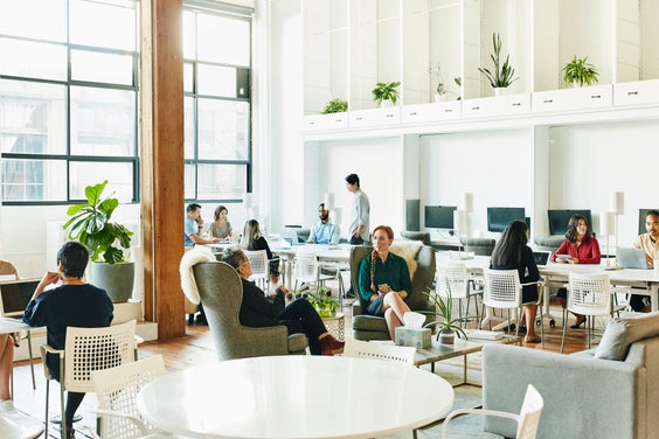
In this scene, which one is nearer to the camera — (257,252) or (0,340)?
(0,340)

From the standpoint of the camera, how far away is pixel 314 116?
12.2 metres

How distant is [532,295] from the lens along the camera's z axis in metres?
6.97

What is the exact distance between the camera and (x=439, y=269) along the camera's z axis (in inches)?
288

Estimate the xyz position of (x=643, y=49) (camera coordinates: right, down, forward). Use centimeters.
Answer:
(377, -204, 919)

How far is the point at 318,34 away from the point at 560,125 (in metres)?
4.49

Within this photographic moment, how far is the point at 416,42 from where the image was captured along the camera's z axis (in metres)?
11.5

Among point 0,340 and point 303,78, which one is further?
point 303,78

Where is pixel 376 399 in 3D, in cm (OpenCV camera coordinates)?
(17, 63, 271)

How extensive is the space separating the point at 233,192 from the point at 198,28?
2847mm

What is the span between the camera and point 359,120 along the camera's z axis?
11.6 meters

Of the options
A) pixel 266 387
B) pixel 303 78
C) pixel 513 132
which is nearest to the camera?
pixel 266 387

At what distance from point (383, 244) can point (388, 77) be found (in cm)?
650

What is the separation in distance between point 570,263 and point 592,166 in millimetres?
2625

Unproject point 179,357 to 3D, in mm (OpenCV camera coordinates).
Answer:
(-1295, 1193, 6646)

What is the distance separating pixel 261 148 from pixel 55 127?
11.6ft

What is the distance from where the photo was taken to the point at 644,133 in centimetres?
917

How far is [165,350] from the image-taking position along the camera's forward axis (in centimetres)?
694

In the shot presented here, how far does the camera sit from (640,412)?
144 inches

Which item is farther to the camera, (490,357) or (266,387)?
(490,357)

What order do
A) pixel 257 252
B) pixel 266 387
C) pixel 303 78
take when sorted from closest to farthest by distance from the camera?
1. pixel 266 387
2. pixel 257 252
3. pixel 303 78

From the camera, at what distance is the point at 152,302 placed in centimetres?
738

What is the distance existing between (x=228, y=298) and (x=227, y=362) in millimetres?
1581
